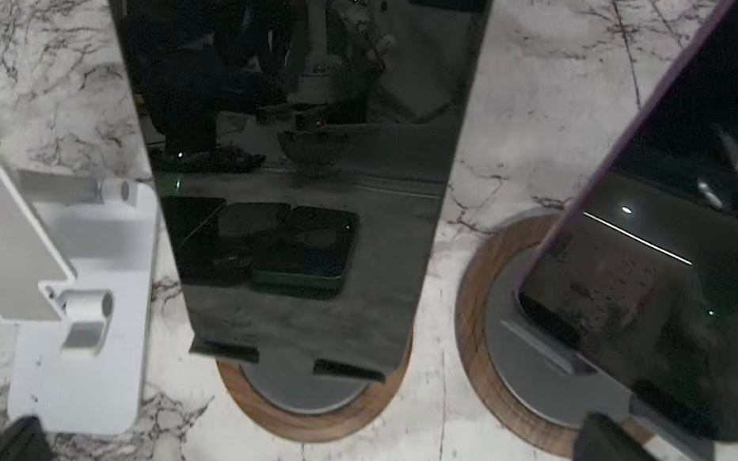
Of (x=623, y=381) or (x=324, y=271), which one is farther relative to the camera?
(x=623, y=381)

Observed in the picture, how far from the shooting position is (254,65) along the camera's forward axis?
3.96 inches

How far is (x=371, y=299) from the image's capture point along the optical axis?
15.5cm

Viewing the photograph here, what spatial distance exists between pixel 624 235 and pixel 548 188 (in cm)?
10.9

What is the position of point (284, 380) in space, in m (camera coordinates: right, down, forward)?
(-0.039, 0.061, 0.244)

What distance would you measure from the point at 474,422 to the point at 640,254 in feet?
0.397

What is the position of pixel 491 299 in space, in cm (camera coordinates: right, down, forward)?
(5.2, 2.6, 24.8)

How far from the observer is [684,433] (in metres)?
0.177

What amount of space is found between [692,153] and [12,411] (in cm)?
28.8

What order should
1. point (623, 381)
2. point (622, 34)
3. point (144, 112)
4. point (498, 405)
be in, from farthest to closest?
point (622, 34)
point (498, 405)
point (623, 381)
point (144, 112)

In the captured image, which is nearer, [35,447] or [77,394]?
[35,447]

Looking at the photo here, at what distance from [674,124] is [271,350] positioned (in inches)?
5.21

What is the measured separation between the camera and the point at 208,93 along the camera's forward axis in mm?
107

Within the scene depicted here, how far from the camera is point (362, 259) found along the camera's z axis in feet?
0.470

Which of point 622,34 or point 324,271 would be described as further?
point 622,34

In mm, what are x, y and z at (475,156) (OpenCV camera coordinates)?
(50, -35, 266)

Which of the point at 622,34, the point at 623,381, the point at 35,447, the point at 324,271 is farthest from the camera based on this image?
the point at 622,34

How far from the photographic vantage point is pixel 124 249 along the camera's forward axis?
0.845 ft

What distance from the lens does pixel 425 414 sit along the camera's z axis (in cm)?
25.1

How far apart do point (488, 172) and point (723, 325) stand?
0.406 feet

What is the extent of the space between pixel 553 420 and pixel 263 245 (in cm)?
15.6

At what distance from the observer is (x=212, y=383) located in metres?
0.256

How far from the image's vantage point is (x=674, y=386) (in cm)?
17.3
